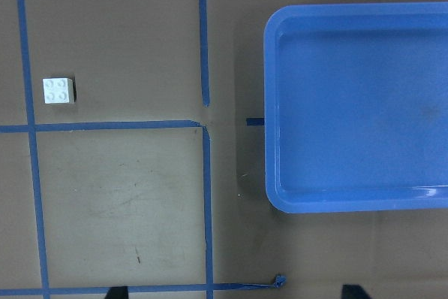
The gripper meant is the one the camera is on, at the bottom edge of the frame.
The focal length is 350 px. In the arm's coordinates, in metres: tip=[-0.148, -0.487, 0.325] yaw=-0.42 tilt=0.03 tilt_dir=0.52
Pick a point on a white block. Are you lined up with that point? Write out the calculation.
White block: pixel (58, 88)
Where the gripper would land: (216, 184)
Offset right in the picture ≈ -0.204 m
Offset up in the picture ≈ 0.137 m
Picture right, in the arm's axes = (cos(yaw), sin(yaw)) = (cos(-0.42), sin(-0.42)) = (0.913, -0.408)
Picture up, in the arm's axes = (-sin(yaw), cos(yaw)) = (0.408, 0.913)
Move = offset right × picture right + offset up × picture up = -0.204 × (0.913, -0.408) + 0.137 × (0.408, 0.913) = (-0.130, 0.208) m
Target = tip + move = (-0.148, -0.487) + (-0.130, 0.208) = (-0.278, -0.279) m
Length of the move = √((-0.130)² + 0.208²) = 0.245 m
Lined up (within 0.02 m)? 0.245 ≥ 0.02, so no
